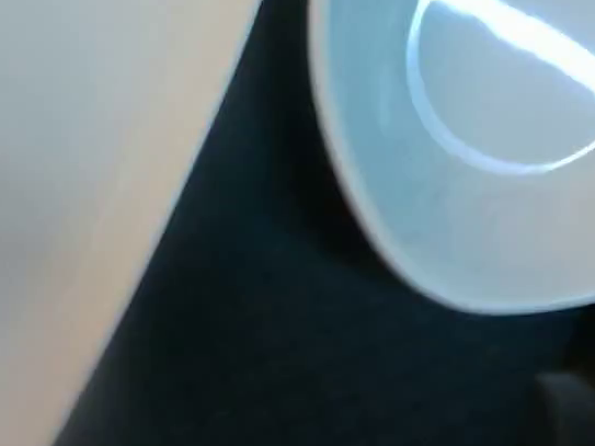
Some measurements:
1. What's the distance to the dish at pixel (539, 64) from the camera position?
0.264 m
2. Find out if the spot at (511, 336) is farther than 0.62 m from the camera
no
3. Compute the depth of the spot at (591, 38) in camera coordinates.
0.265 m
4. What's the range from the camera to the spot at (488, 340)?
0.273 m
5. Distance from camera to the spot at (412, 125): does it exceed 0.5 m?
no
6. Measure the dish at pixel (539, 64) to the spot at (511, 336), straight line.
0.074 m
7. Guess how far the spot at (15, 367) is from the lens.
0.247 m
